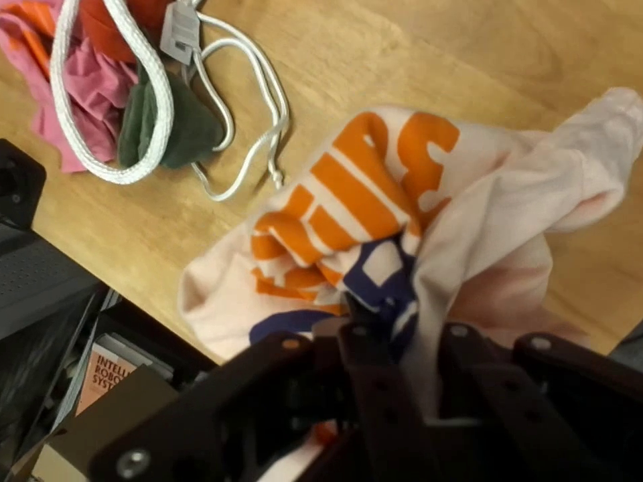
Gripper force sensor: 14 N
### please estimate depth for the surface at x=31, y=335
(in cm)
about 128.9cm

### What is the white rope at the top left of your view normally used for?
Rope is normally used for tying, pulling or securing things.

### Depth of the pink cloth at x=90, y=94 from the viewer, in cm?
about 42.4cm

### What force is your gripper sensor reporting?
My gripper force sensor is reporting 14 N.

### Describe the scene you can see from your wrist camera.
A pale cloth with orange and dark blue printing is bunched up on a wooden surface, right by the dark gripper. At the top left are white cords along with pink, orange and dark green items. Below the edge of the surface, at the lower left, there is a book and some dark equipment.

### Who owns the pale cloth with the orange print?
I can't tell from the photo.

